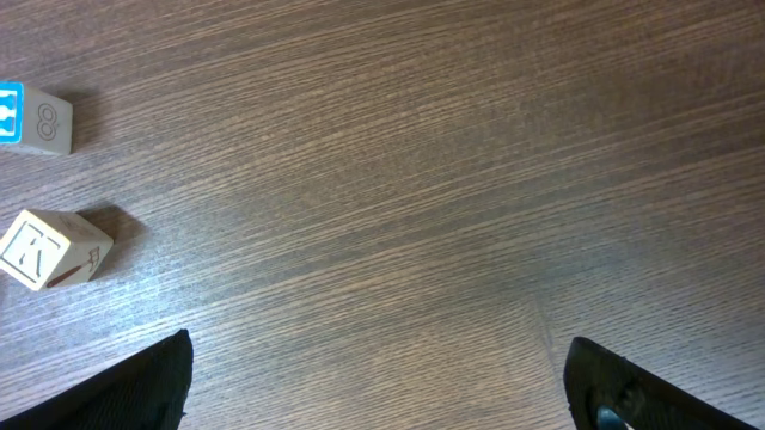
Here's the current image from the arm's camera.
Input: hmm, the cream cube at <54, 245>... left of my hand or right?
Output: Left
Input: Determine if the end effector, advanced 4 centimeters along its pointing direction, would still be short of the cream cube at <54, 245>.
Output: Yes
